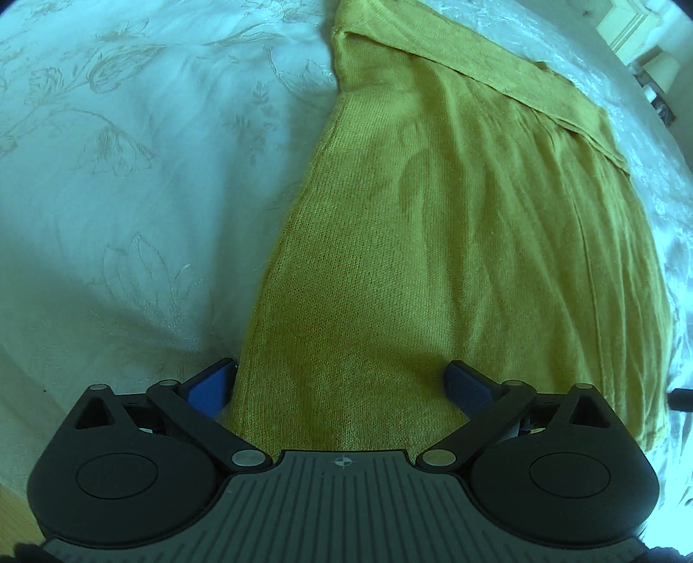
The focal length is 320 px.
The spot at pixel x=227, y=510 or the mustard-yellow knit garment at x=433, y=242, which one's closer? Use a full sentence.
For the mustard-yellow knit garment at x=433, y=242 versus the spot at pixel x=227, y=510, closer to the camera is the spot at pixel x=227, y=510.

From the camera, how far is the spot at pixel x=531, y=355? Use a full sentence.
Measured from the camera, the spot at pixel x=531, y=355 is 138 mm away.

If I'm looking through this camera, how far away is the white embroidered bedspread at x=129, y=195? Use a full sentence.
The camera depth at the white embroidered bedspread at x=129, y=195 is 111 mm.

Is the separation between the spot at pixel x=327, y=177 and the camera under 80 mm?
No

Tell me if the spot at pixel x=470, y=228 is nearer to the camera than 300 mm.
Yes

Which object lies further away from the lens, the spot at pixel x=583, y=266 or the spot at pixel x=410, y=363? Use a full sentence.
For the spot at pixel x=583, y=266 versus the spot at pixel x=410, y=363, the deeper object is the spot at pixel x=583, y=266.

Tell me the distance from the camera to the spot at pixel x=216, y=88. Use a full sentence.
Along the camera's viewing axis, the spot at pixel x=216, y=88 is 144 mm out.

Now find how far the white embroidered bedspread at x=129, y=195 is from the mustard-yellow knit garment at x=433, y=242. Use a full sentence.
A straight line from the mustard-yellow knit garment at x=433, y=242 to the white embroidered bedspread at x=129, y=195 would be 137 mm long.

